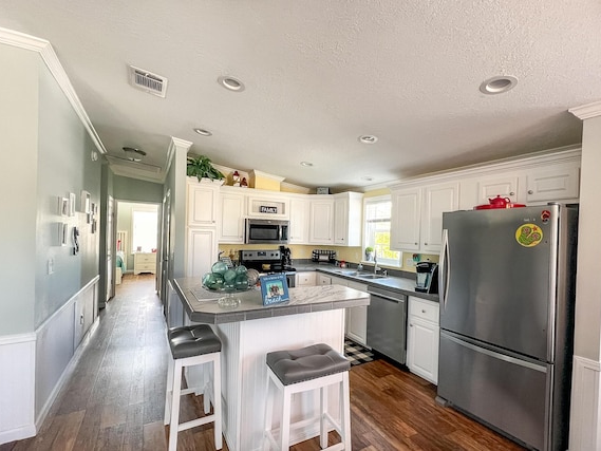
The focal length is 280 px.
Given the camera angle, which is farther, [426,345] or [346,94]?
[426,345]

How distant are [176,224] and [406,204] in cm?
294

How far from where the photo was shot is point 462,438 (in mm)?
2066

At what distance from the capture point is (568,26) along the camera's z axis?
1269 mm

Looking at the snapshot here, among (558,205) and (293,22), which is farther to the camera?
(558,205)

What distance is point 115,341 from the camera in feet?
12.4

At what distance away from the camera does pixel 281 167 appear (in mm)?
4228

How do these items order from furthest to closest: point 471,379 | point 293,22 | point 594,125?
point 471,379
point 594,125
point 293,22

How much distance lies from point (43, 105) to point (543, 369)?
398cm

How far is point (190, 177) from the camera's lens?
3.84 m

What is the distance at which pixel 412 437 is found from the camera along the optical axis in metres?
2.06

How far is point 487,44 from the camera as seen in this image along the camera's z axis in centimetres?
142

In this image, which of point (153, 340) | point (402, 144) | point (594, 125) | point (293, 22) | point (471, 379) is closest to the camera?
point (293, 22)

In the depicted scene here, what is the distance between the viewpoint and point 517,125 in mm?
2190

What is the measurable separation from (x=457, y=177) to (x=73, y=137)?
3989 millimetres

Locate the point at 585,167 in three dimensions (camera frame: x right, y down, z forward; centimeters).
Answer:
(188, -38, 183)

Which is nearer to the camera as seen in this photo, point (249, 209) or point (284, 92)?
point (284, 92)

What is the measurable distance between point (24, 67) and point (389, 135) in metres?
2.81

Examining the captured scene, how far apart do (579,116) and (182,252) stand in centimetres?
404

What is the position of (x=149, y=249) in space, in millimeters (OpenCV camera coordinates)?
(-5228, 843, 9856)

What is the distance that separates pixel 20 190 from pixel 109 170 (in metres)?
3.93

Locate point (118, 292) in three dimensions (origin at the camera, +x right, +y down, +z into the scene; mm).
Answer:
(-4334, 1589, 6805)

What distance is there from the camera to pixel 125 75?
2.25 metres
